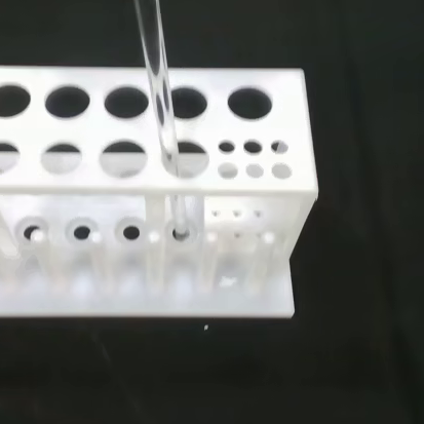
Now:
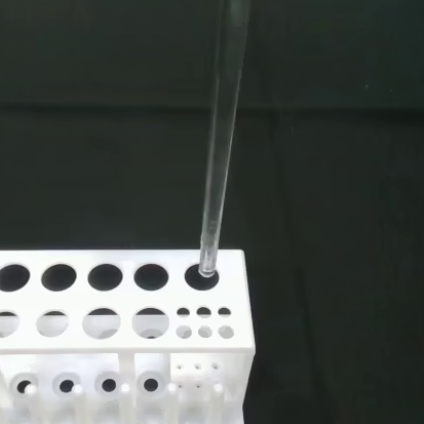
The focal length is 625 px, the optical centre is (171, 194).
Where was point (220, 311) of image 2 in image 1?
[273, 146]
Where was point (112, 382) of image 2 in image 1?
[135, 229]
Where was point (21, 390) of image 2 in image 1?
[27, 237]
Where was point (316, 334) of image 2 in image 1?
[377, 177]
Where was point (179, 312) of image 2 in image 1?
[221, 147]
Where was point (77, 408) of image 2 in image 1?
[95, 257]
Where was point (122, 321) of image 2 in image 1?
[149, 157]
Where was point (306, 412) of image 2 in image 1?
[363, 265]
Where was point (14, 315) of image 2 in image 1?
[13, 148]
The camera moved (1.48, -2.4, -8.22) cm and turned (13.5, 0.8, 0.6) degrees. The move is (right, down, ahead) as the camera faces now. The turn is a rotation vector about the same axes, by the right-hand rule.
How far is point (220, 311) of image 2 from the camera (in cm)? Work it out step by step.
Match in image 1: (273, 146)
Lens distortion: small
With the camera's turn undone = (273, 146) rotated by (-13.5, -0.8, -0.6) degrees = (265, 293)
Disparity in x = 265 − 220 = 45 px
Pixels from centre = 265 − 171 = 94 px
Depth = (focal length × move right − pixels from centre × move ahead) / disparity = (625 × 1.48 − 94 × (-8.22)) / 45 = (925 − (-772.68)) / 45 = 1697.68 / 45 = 37.7 cm
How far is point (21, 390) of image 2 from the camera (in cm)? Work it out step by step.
Match in image 1: (27, 237)
Lens distortion: small
With the camera's turn undone = (27, 237) rotated by (-13.5, -0.8, -0.6) degrees = (12, 392)
Disparity in x = 12 − 21 = -9 px, too small to triangulate
Depth ≈ 42.8 cm
